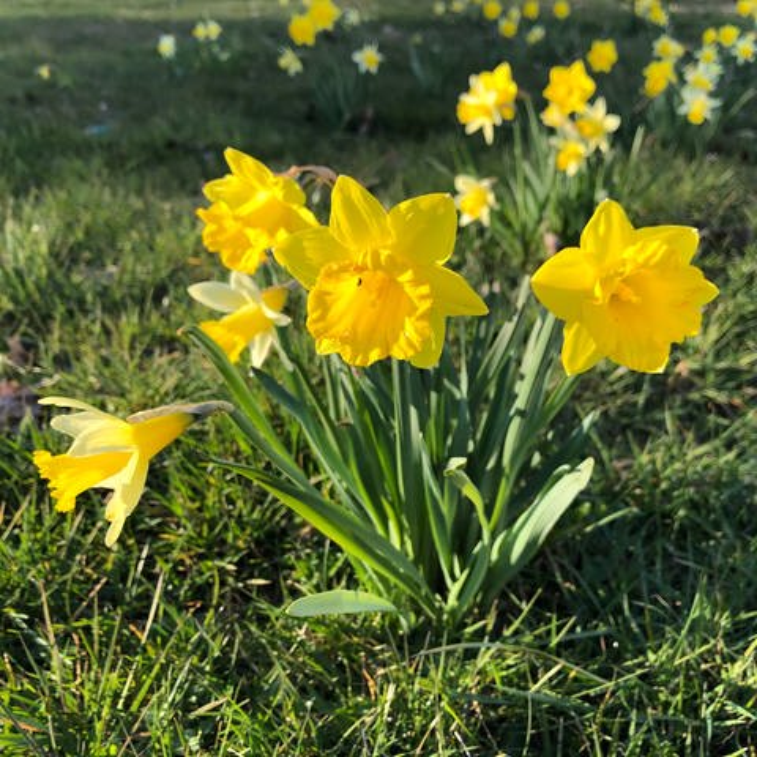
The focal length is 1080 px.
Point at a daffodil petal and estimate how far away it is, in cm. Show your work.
Position in the image: (357, 218)
Edge pixels: (339, 177), (371, 249)
Size in the image = sqrt((371 - 339)^2 + (249 - 177)^2) = 79 px
Physical size ≈ 3.7 cm
Distance from the camera = focal length * physical size / size in the image = 1080 * 3.7 / 79 = 50.6 cm
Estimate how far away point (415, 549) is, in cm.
66.6
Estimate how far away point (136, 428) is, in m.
0.530
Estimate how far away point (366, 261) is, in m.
0.505
